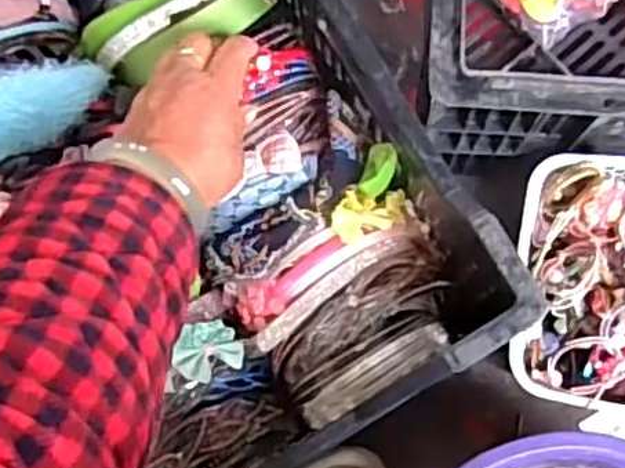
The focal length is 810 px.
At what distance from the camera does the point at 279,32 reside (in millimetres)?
616

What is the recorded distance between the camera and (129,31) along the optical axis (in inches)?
22.80

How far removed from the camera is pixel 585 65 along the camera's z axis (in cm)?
55.3

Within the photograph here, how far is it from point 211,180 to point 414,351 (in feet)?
0.556

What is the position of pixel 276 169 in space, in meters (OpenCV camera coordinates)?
(-0.022, -0.043, 0.557)

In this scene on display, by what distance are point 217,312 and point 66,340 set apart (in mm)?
263

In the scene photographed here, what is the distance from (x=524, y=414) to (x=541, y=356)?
0.353 ft

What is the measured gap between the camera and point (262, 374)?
58.9 centimetres

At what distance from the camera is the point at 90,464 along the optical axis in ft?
1.007

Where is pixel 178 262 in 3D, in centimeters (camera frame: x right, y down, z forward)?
(-6.7, 1.5, 43.1)

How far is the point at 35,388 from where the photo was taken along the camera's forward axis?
0.989 ft

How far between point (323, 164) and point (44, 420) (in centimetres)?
30.6

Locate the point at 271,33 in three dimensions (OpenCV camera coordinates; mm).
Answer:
(-28, -146, 613)

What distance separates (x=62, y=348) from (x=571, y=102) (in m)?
0.376

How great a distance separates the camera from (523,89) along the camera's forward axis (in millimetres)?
546

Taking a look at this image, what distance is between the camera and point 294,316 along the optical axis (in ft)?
1.852

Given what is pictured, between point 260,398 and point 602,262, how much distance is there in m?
0.275

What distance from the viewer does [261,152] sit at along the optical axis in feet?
1.851
